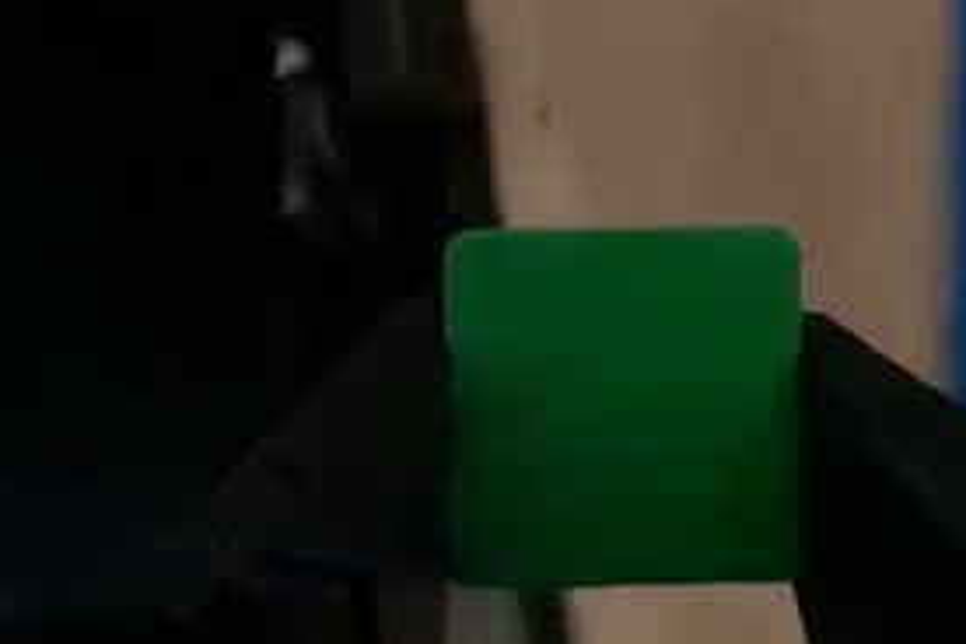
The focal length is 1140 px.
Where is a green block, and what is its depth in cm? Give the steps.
Pixel: (617, 330)
Edges: (621, 234), (627, 584)
Size in the image = sqrt((627 - 621)**2 + (584 - 234)**2) = 350 px
Actual size ~ 2.9 cm
Depth = focal length * actual size / size in the image = 1140 * 2.9 / 350 = 9.4 cm
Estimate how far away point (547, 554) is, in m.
0.094
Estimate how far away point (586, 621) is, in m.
0.388
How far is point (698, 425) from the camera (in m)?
0.094
